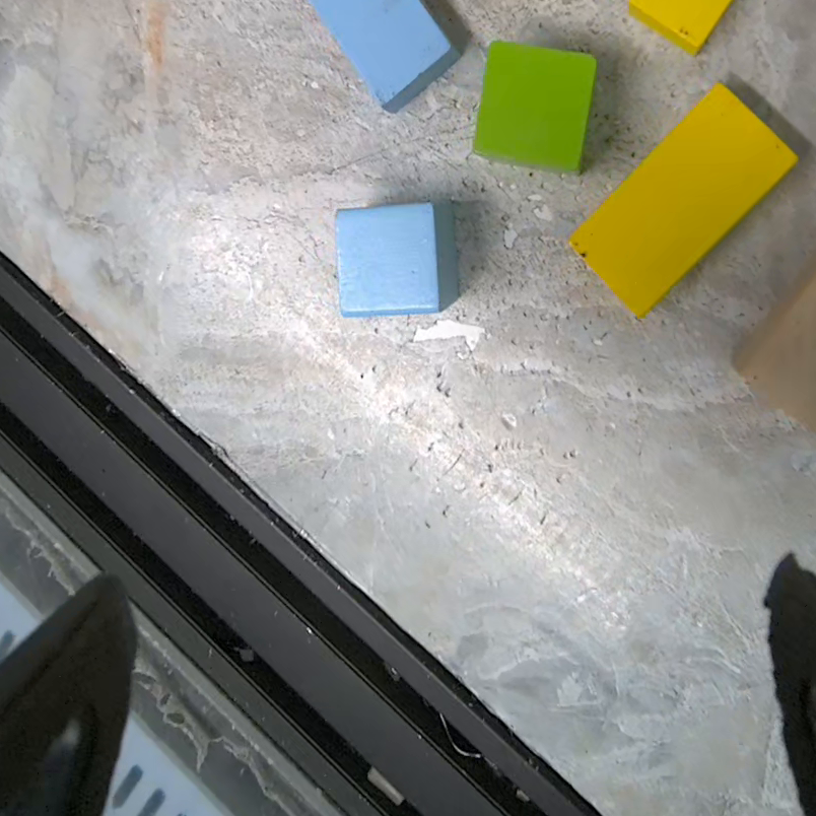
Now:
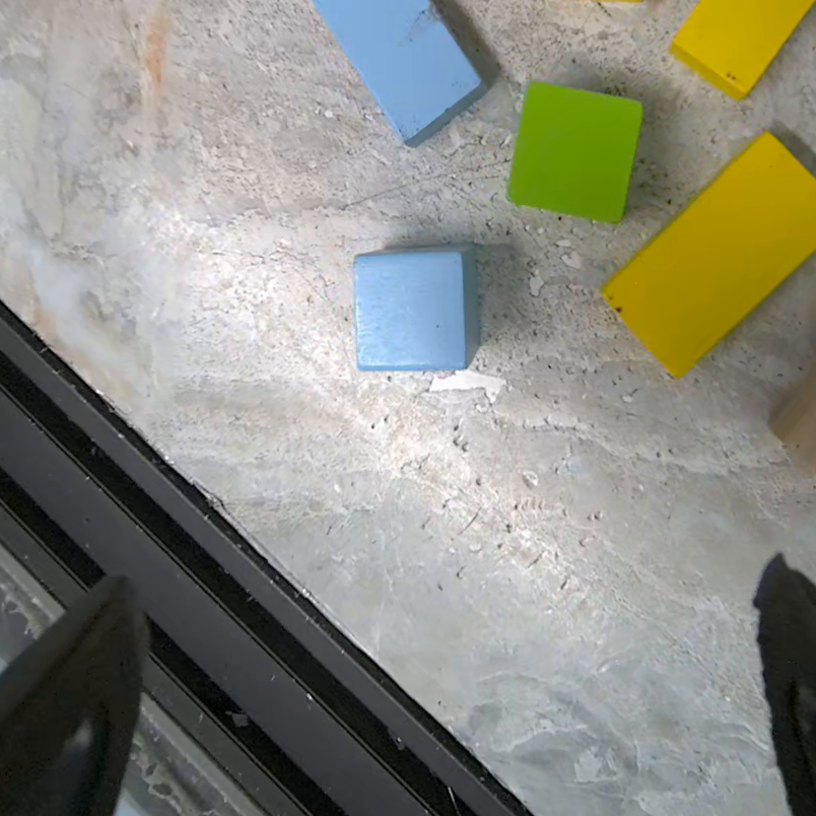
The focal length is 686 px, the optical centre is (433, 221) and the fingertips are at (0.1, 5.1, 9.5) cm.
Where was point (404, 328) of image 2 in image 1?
[381, 276]
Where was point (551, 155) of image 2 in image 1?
[510, 111]
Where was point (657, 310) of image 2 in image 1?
[621, 257]
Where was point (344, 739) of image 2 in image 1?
[342, 670]
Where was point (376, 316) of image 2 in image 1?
[355, 265]
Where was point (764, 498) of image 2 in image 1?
[729, 433]
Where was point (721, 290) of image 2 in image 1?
[680, 236]
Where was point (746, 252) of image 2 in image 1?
[703, 199]
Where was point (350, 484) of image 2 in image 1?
[342, 431]
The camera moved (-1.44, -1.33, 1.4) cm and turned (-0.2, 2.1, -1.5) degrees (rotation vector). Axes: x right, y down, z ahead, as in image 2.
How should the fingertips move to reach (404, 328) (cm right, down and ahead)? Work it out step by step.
Same point in image 1: (381, 276)
Lens distortion: small
With the camera's turn undone = (381, 276) rotated by (0.2, -2.1, 1.5) degrees = (354, 272)
Disparity in y = 272 - 328 = -56 px
Pixels from centre = 272 - 221 = 51 px
Depth = (focal length * move down - pixels from centre * move ahead) / disparity = (686 * (-1.33) - 51 * 1.4) / (-56) = (-912.38 - 71.4) / (-56) = -983.78 / (-56) = 17.6 cm
Right of the camera: about -0.7 cm
Down from the camera: about 2.5 cm
From the fingertips = (right, down, depth) - fingertips = (-0.7, 2.5, 17.6) - (0.1, 5.1, 9.5) = (-0.8, -2.6, 8.1) cm
Between the fingers? no
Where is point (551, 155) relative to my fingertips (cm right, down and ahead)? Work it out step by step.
Same point in image 1: (510, 111)
Lens distortion: small
With the camera's turn undone = (510, 111) rotated by (0.2, -2.1, 1.5) degrees = (488, 111)
Disparity in x = 488 - 551 = -63 px
Pixels from centre = 488 - 433 = 55 px
Depth = (focal length * move right - pixels from centre * move ahead) / disparity = (686 * (-1.44) - 55 * 1.4) / (-63) = (-987.84 - 77) / (-63) = -1064.84 / (-63) = 16.9 cm
Right of the camera = (x - centre x) * depth / focal length = (551 - 433) * 16.9 / 686 = 2.9 cm
Down from the camera = (y - centre y) * depth / focal length = (155 - 221) * 16.9 / 686 = -1.6 cm
From the fingertips = (right, down, depth) - fingertips = (2.9, -1.6, 16.9) - (0.1, 5.1, 9.5) = (2.8, -6.7, 7.4) cm
Between the fingers? no
